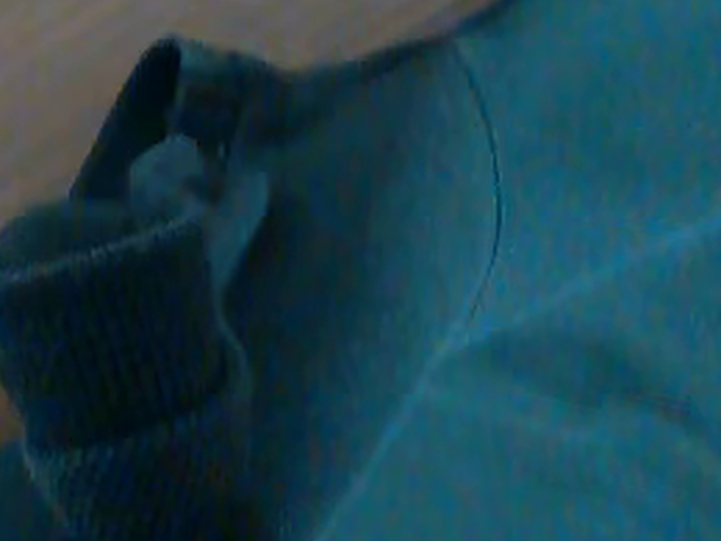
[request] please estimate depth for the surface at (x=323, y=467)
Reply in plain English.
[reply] 8 inches.
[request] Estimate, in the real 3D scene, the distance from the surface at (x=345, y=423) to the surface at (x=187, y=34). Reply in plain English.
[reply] Roughly 4 inches in a straight line.
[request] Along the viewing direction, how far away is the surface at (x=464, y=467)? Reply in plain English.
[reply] Roughly 9 inches.
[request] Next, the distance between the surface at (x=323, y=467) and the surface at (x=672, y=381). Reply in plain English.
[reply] About 4 inches apart.
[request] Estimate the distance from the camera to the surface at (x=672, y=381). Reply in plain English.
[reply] 10 inches from the camera.
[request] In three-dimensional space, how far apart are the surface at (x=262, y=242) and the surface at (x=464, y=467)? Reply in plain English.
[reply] ~3 inches
